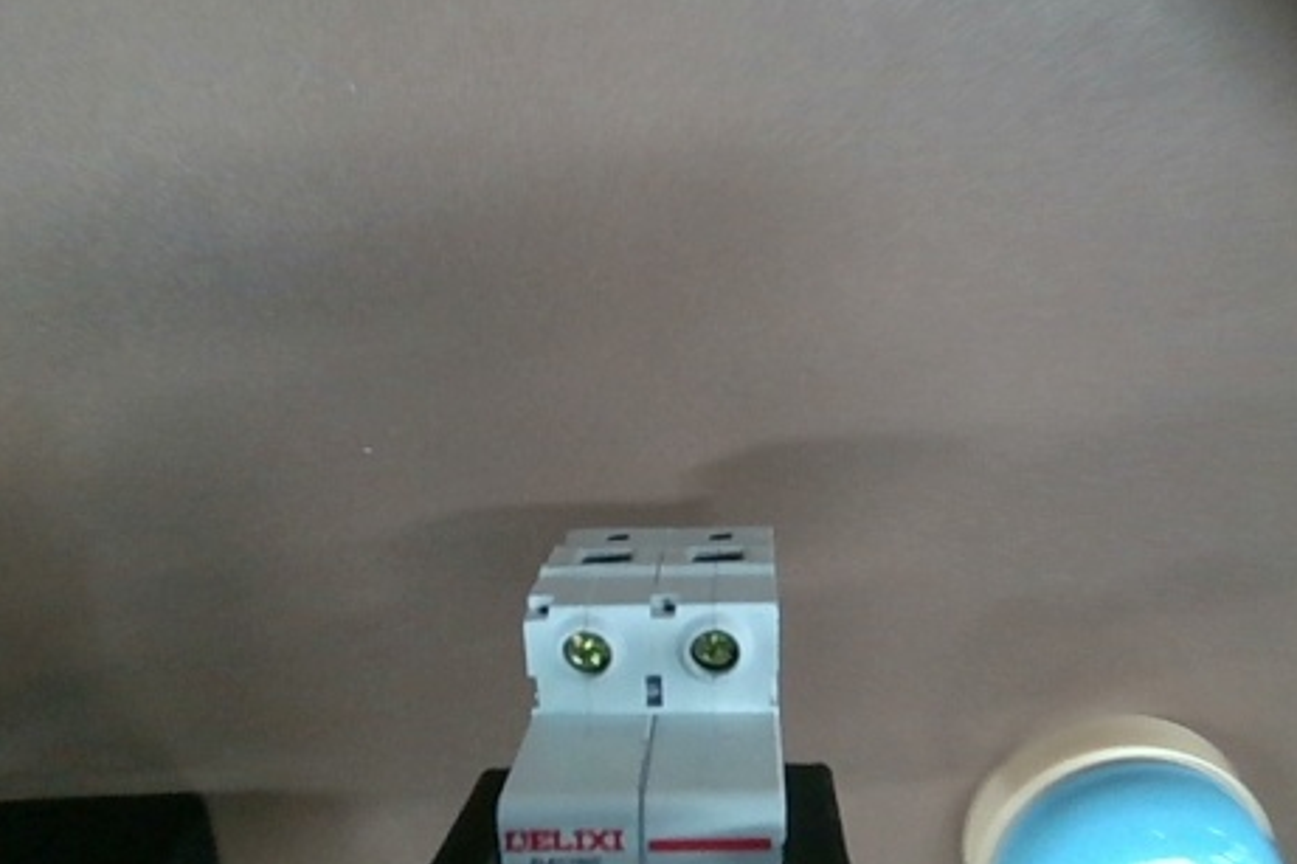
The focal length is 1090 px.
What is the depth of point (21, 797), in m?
0.248
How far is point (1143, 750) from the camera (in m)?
0.230
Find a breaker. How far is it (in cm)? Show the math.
Location: (645, 789)
Edges: (499, 815), (783, 809)
Size in pixels = √((783 - 499)² + (815 - 809)²) = 284 px
Actual size ≈ 3.6 cm
Distance from the camera = focal length × actual size / size in pixels = 1090 × 3.6 / 284 = 13.8 cm
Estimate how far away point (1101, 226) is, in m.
0.208
